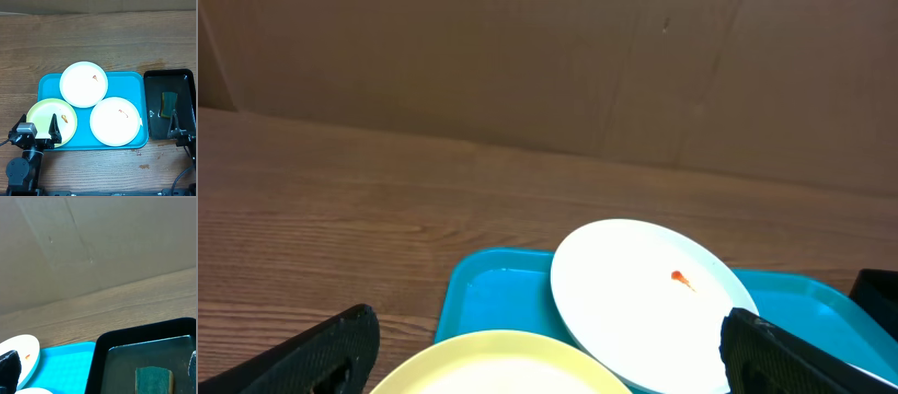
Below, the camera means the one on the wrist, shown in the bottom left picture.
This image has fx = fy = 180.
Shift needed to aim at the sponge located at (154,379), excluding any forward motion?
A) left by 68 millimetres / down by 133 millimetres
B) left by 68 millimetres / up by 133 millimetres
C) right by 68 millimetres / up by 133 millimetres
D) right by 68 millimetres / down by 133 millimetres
D
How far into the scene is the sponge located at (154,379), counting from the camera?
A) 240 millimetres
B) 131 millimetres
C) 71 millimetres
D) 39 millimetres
A
